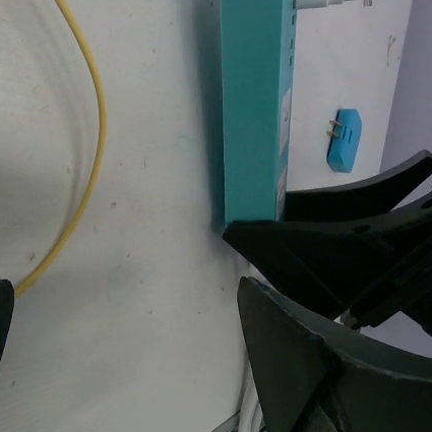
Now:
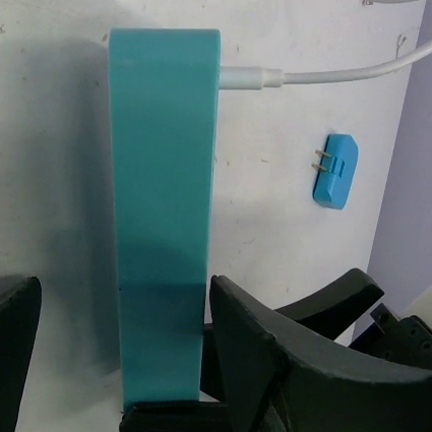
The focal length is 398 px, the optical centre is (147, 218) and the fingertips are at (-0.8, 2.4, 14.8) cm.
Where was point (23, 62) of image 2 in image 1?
[172, 12]
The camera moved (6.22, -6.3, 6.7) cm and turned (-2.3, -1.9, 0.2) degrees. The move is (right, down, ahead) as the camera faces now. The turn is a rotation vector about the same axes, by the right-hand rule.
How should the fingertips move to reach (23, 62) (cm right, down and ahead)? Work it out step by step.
In image 1: (172, 12)
Lens distortion: small
Without the rotation = (172, 12) rotated by (2.3, 1.9, -0.2) degrees = (185, -9)
Disparity in x = 185 − 23 = 162 px
Pixels from centre = 185 − 147 = 38 px
Depth = (focal length × move right − pixels from centre × move ahead) / disparity = (398 × 6.22 − 38 × 6.7) / 162 = (2475.56 − 254.6) / 162 = 2220.96 / 162 = 13.7 cm
Right of the camera = (x − centre x) × depth / focal length = (23 − 147) × 13.7 / 398 = -4.3 cm
Down from the camera = (y − centre y) × depth / focal length = (62 − 218) × 13.7 / 398 = -5.4 cm
Offset = (right, down, depth) − fingertips = (-4.3, -5.4, 13.7) − (-0.8, 2.4, 14.8) = (-3.5, -7.8, -1.1) cm
Between the fingers? no
